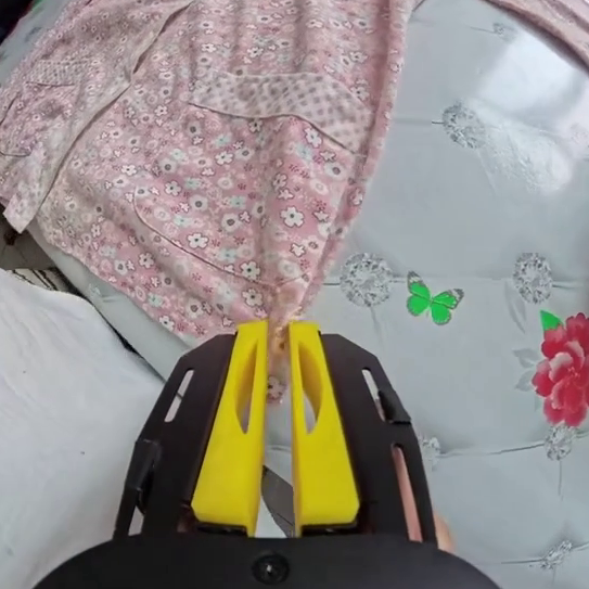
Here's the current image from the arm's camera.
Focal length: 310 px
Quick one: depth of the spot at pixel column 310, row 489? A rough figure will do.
59 millimetres.

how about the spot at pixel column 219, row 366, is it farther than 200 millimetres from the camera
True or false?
False.

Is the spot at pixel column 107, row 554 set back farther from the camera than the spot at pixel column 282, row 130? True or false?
False.

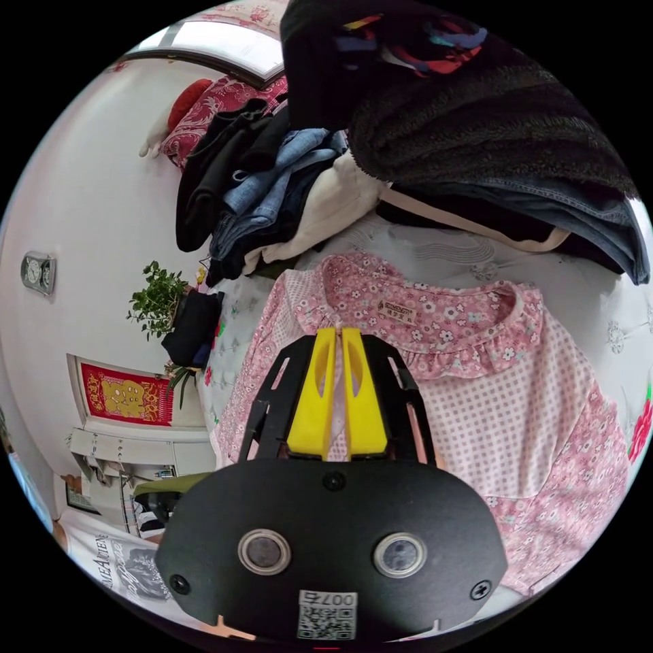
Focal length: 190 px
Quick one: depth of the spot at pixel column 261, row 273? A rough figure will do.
498 millimetres.

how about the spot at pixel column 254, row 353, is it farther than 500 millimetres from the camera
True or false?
False.

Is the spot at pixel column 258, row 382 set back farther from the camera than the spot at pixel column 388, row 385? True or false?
True.

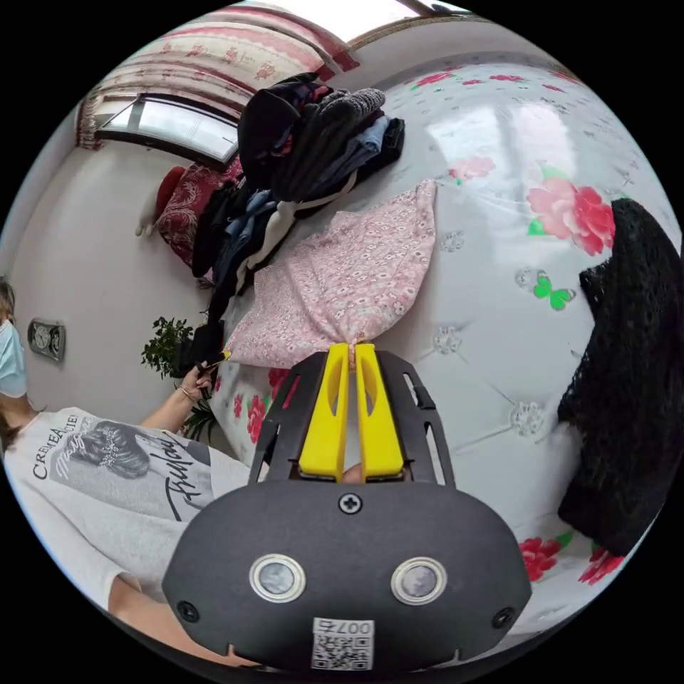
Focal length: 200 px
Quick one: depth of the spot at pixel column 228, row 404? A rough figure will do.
654 millimetres.

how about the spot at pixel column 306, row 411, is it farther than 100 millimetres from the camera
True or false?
False.

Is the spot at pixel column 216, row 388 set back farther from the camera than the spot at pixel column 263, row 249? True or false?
True.

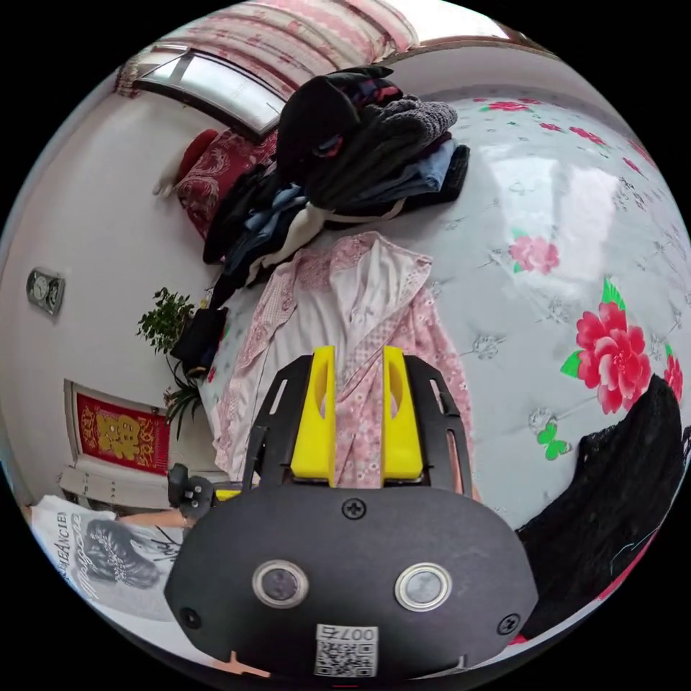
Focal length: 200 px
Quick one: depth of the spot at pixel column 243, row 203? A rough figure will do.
448 millimetres.

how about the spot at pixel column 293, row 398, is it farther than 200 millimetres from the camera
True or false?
False.

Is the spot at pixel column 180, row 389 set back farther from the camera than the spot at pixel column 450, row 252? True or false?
True.

